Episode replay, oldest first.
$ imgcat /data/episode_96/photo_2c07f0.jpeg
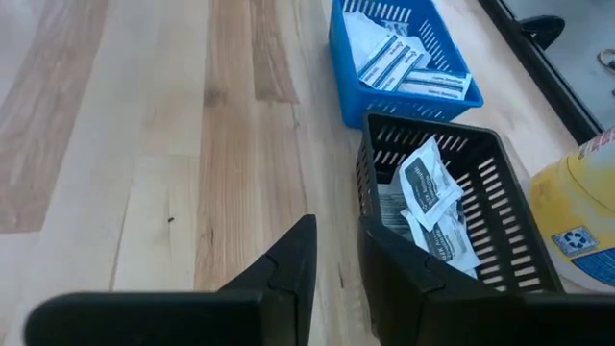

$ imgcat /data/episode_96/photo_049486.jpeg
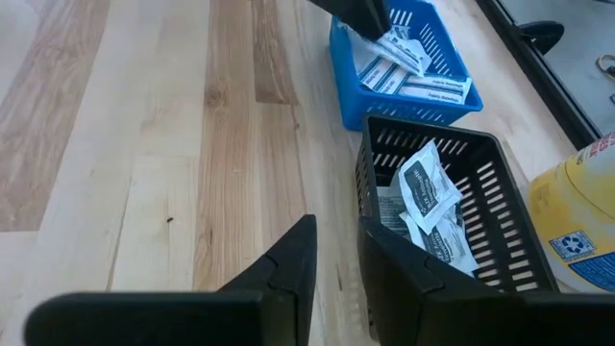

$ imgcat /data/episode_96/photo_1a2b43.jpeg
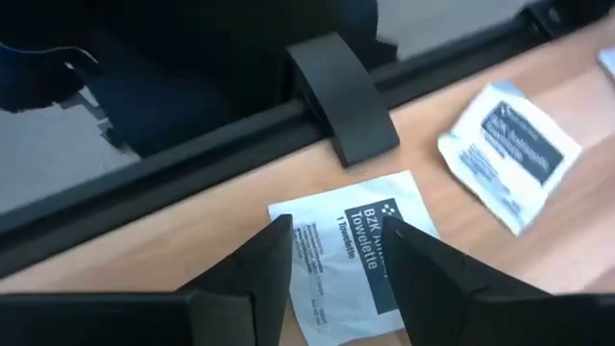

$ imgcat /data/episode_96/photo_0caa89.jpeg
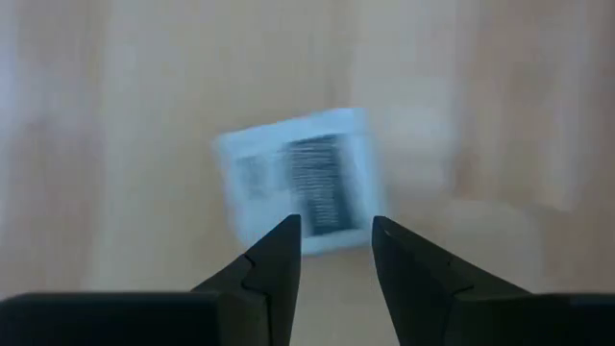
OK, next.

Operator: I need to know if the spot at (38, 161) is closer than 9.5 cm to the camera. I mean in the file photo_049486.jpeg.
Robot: No.
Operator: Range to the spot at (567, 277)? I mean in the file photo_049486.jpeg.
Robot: Approx. 24 cm.
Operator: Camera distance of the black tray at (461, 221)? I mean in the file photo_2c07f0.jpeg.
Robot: Approx. 23 cm.
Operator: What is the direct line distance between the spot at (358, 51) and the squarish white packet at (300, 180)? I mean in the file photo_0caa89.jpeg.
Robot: Approx. 5 cm.
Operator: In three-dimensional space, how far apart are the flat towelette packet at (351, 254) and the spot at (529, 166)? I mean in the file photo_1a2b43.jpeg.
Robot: Approx. 9 cm.
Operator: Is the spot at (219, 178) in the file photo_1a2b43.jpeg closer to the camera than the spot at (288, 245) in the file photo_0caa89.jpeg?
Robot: No.
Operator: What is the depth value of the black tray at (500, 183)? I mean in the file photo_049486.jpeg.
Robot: Approx. 22 cm.
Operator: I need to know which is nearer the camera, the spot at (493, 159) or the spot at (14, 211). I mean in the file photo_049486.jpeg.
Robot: The spot at (14, 211).
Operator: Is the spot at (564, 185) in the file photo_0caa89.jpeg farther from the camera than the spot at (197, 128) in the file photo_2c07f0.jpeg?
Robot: No.
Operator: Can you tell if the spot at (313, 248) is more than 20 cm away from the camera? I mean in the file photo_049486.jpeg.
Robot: No.
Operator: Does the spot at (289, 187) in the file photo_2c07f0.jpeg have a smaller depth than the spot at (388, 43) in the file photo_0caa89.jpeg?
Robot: No.
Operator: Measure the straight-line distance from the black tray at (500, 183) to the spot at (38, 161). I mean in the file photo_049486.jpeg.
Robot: Approx. 31 cm.
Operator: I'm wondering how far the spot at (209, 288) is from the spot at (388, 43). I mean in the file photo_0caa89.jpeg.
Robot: Approx. 10 cm.
